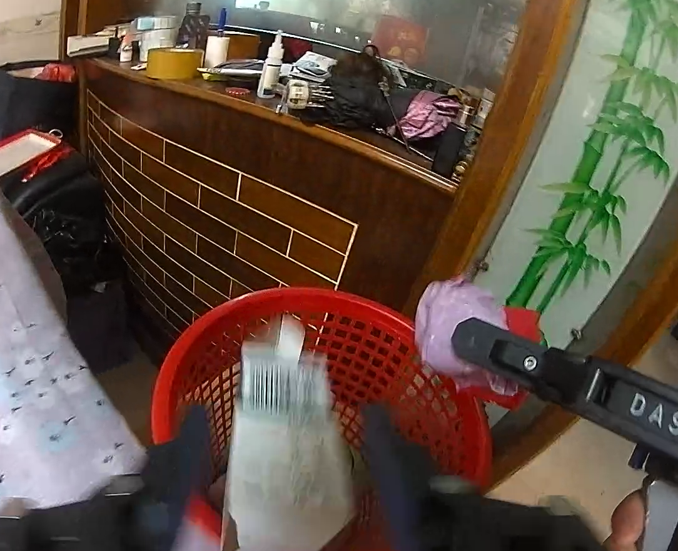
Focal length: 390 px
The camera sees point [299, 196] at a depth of 55 cm.
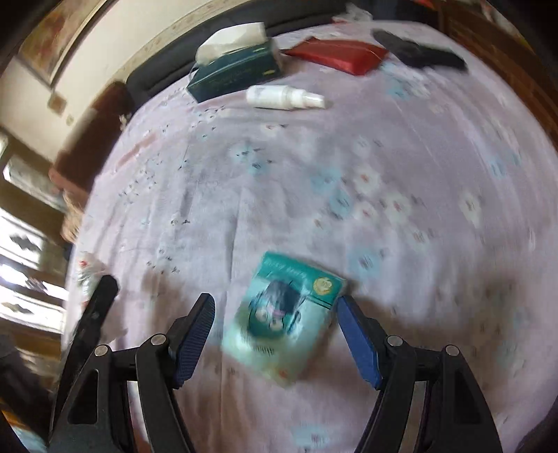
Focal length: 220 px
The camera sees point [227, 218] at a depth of 18 cm.
